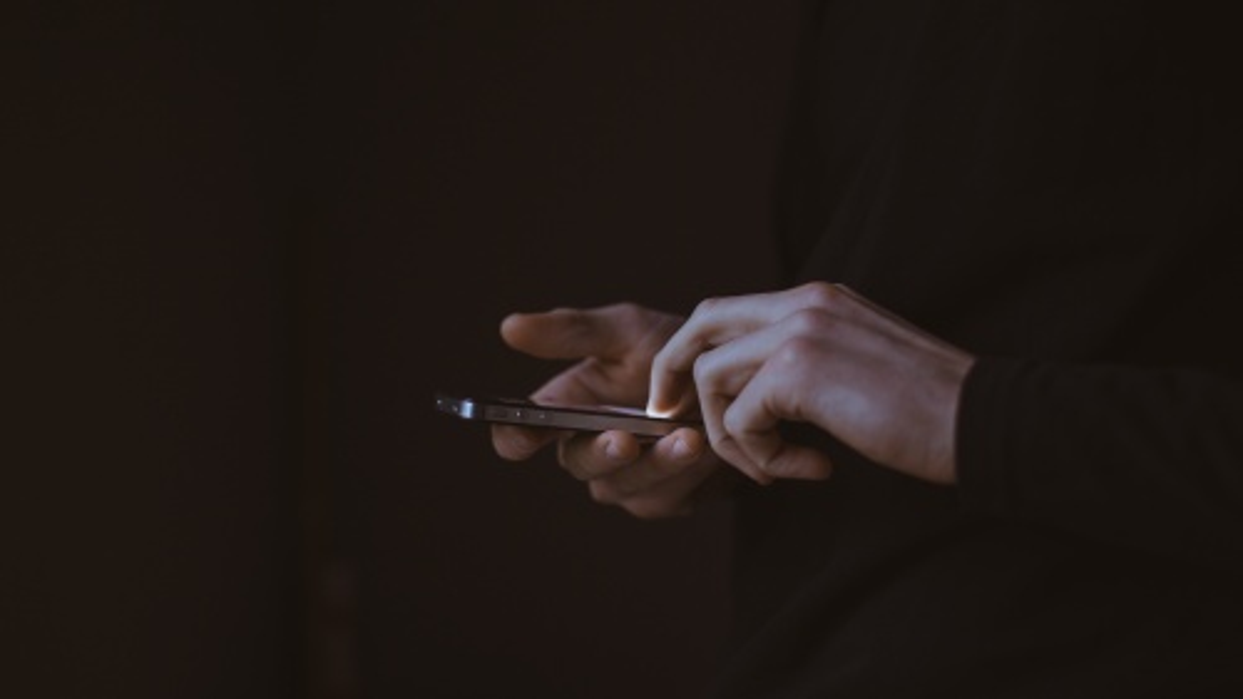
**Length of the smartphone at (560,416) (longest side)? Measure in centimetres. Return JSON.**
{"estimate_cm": 11.3}

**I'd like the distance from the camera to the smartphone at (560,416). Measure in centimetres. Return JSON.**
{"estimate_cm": 83.4}

